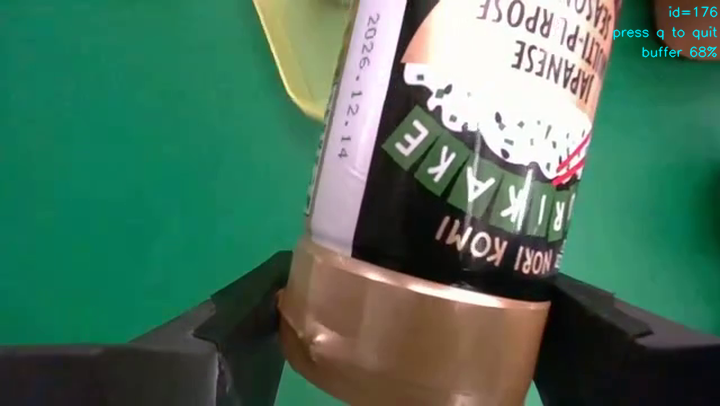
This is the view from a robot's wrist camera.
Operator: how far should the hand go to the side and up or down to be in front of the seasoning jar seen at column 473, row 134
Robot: 8mm to the right and 45mm up to line up with the seasoning jar seen at column 473, row 134.
